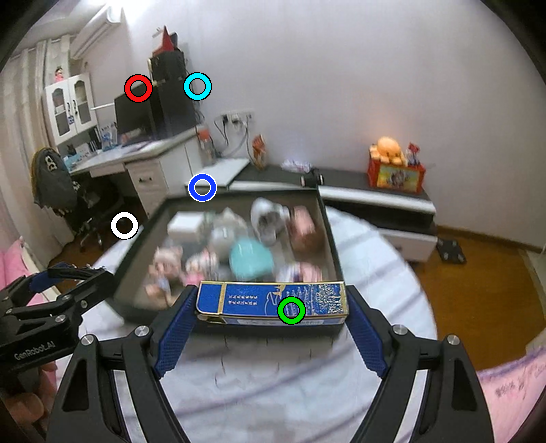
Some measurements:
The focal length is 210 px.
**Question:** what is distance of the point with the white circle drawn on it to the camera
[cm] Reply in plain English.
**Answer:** I'd say 170.4 cm.

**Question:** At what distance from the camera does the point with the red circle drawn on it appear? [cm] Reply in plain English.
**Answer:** Roughly 104.3 cm from the viewpoint.

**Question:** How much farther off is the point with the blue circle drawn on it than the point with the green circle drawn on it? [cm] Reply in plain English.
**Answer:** By about 109.5 cm.

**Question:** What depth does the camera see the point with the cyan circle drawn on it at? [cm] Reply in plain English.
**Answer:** I'd say 113.0 cm.

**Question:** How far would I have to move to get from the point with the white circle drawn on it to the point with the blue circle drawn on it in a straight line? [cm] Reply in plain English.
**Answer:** They're about 115.4 cm apart.

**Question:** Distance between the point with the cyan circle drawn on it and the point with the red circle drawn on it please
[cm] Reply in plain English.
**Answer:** It comes to 48.2 cm.

